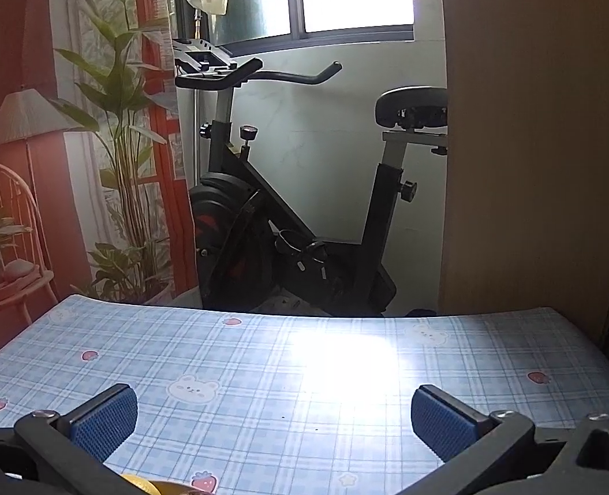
- Which lies at a shorter distance from the camera: the point at (534, 217) or the point at (218, 268)?
- The point at (534, 217).
- Estimate the distance from the camera to the point at (604, 319). Report lengths in inches.
- About 23 in.
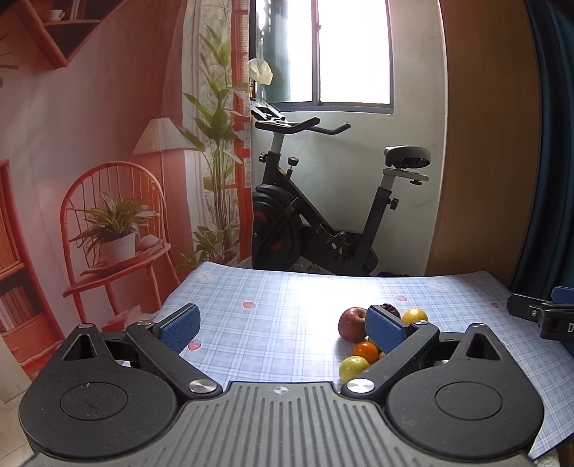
- Which lies at a shorter distance from the camera: the point at (498, 141) or the point at (412, 51)?
- The point at (498, 141).
- Estimate the distance from the camera to the point at (60, 202). Report lengths in inches.
- About 22 in.
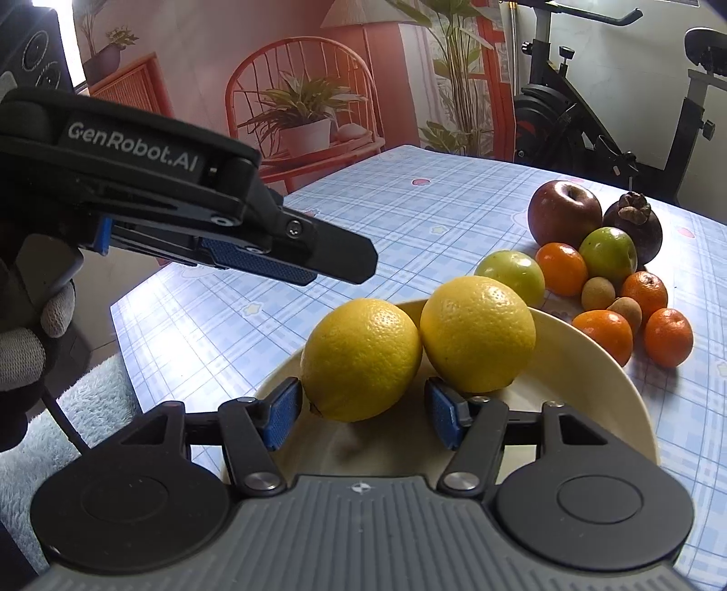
- Which lies at a shorter distance from the camera: the point at (532, 207) or the point at (351, 27)?
- The point at (532, 207).
- Estimate the distance from the camera to the point at (220, 395). Report lengths in inches.
- About 8 in.
